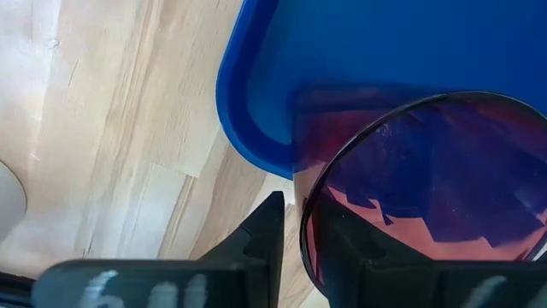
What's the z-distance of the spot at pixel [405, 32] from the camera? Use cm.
22.1 centimeters
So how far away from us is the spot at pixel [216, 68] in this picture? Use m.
0.220 meters
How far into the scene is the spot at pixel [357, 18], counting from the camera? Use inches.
8.4 inches
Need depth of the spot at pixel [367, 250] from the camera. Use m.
0.063 meters
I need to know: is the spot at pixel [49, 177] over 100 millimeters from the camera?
yes
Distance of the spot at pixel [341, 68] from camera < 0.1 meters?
no
